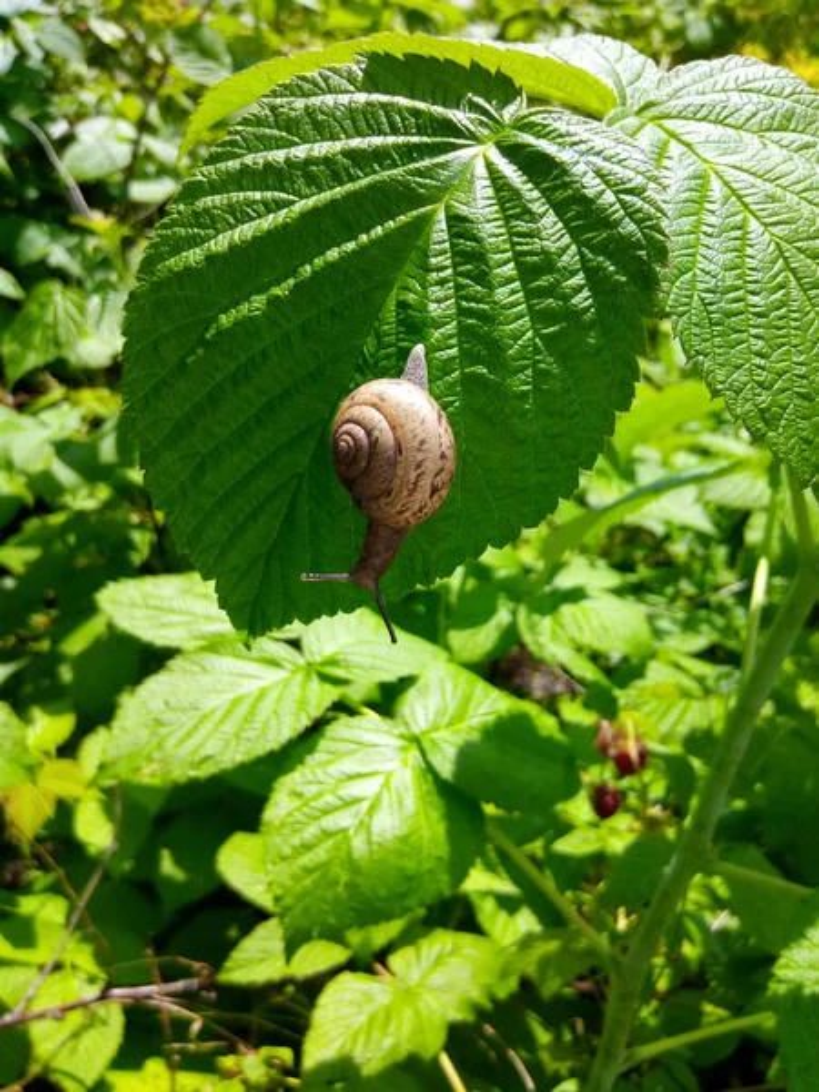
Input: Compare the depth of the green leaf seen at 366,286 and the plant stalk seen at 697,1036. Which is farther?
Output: the plant stalk
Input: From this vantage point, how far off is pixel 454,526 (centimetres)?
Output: 19.9 centimetres
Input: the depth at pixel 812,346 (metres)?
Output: 0.196 metres
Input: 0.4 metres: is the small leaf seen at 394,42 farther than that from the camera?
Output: no
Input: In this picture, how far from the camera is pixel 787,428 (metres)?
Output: 0.195 metres
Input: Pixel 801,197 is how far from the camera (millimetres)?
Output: 203 millimetres
